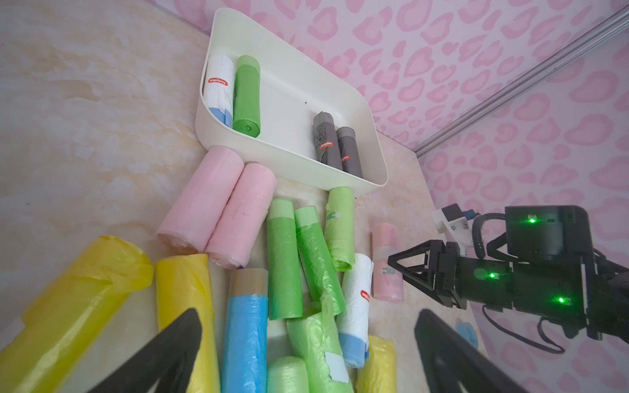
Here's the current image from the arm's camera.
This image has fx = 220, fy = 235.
<question>Along the direction of approach, how far does the cream-white storage box located at column 289, row 160 lie ahead of the tips? Use a full sentence.</question>
<answer>The gripper's remaining advance to be level with the cream-white storage box located at column 289, row 160 is 25.2 centimetres.</answer>
<question>Which way must you shift to be aligned with the cream-white storage box located at column 289, row 160: left or right? Use a full sentence.</question>
<answer>For alignment with the cream-white storage box located at column 289, row 160, the direction of travel is left.</answer>
